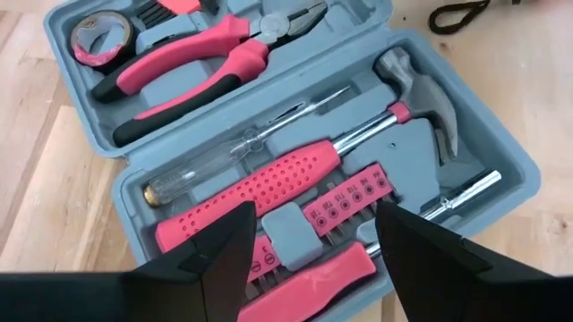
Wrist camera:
If a finger tracing straight across the picture must touch the screwdriver at pixel <246, 142> before the tape roll at pixel <99, 33>, does it start from the left or right?
Answer:
Right.
Suppose someone mistakenly exchanged the positions of the hammer at pixel <421, 94> and the screwdriver at pixel <246, 142>. Would the screwdriver at pixel <246, 142> end up on the left or right of the hammer at pixel <421, 94> from this camera's view?
Answer:
Right.
In image coordinates where x increases rightward, what sign, positive or negative, does the horizontal displacement from the tape roll at pixel <99, 33> to the hammer at pixel <421, 94> have?
Answer:
Positive.
